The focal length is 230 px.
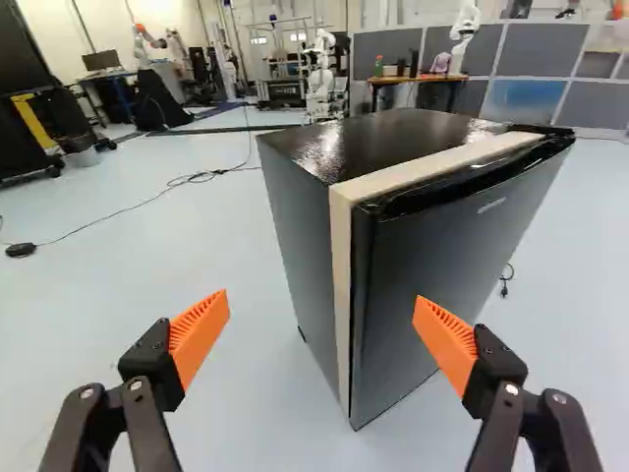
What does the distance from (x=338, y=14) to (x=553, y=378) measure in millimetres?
8457

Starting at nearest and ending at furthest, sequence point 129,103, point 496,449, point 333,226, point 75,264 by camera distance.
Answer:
point 496,449 < point 333,226 < point 75,264 < point 129,103

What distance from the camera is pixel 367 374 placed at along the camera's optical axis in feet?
1.670

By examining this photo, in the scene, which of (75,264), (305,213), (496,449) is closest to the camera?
(496,449)

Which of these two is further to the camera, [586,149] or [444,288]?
[586,149]

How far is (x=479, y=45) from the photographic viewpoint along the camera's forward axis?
2.632m

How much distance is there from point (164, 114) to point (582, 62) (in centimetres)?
644.5

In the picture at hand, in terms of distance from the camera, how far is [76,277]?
4.501 feet

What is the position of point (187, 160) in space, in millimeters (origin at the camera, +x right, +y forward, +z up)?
(-1820, 3051, 1149)

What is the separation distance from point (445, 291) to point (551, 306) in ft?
3.312

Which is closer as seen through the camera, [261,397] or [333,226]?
[333,226]

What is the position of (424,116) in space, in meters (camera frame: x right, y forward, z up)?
(0.249, 0.585, 0.331)

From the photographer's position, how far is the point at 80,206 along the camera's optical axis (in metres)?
2.140

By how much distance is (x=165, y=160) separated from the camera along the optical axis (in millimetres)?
3086

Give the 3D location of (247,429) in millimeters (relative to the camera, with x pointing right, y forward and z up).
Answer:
(-254, 755, -589)

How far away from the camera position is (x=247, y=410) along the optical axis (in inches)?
31.34

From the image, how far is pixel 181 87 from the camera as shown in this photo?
6397 mm

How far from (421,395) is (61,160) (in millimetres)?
4811

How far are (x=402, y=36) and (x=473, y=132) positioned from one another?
10.173ft

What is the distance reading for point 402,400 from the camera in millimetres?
804

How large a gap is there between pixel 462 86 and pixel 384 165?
3457 mm

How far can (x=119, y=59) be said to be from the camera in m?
4.456

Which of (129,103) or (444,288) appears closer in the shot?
(444,288)
